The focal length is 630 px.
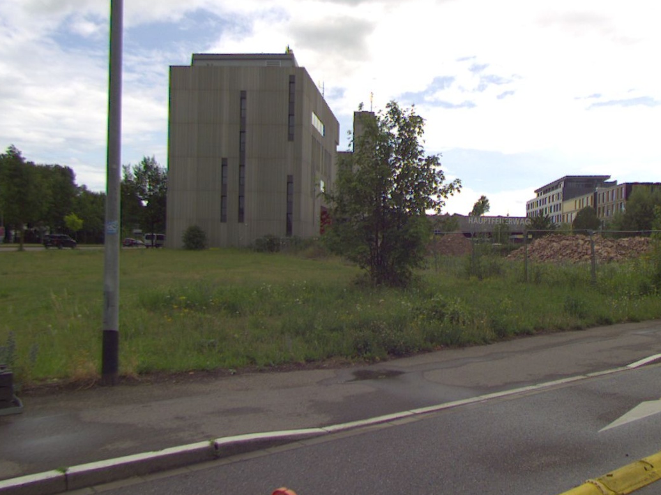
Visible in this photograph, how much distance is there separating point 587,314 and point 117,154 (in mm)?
9219

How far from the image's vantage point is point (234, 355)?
783cm

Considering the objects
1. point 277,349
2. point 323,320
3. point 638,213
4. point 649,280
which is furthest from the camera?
point 638,213

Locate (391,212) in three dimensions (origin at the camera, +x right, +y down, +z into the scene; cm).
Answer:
(178, -96, 1807)

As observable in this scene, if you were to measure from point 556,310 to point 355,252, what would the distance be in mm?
6304

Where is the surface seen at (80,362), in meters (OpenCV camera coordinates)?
(-2.46, 1.10, 6.58)

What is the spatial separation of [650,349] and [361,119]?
1138cm

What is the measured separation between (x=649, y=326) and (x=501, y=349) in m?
4.23

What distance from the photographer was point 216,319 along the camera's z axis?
1097 centimetres

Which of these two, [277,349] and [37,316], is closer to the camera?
[277,349]

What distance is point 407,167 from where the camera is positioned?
17658 mm

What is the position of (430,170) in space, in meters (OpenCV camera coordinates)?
(2.92, -2.17, 18.27)

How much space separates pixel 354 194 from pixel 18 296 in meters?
8.76

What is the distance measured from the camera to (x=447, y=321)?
9.63 meters

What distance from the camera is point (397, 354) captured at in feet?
28.6

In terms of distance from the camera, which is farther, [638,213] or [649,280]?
[638,213]

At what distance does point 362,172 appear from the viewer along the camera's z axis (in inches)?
696

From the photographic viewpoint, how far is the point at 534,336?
10250 millimetres

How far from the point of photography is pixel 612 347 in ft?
30.3

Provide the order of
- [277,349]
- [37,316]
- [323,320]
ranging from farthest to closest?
[37,316] > [323,320] > [277,349]

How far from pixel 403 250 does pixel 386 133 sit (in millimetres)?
3155

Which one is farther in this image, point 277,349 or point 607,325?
point 607,325

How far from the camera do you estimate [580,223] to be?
253ft
